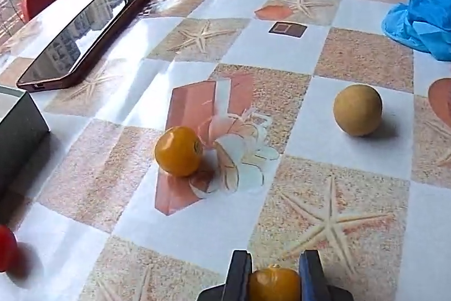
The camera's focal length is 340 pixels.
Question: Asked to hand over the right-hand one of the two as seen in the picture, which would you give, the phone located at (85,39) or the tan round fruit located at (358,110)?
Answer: The tan round fruit.

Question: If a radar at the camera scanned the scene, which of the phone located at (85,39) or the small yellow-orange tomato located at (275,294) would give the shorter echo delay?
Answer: The small yellow-orange tomato.

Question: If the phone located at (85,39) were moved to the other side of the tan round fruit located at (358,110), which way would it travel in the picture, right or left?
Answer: Right.

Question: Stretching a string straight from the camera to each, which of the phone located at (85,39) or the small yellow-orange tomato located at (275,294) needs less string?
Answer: The small yellow-orange tomato.

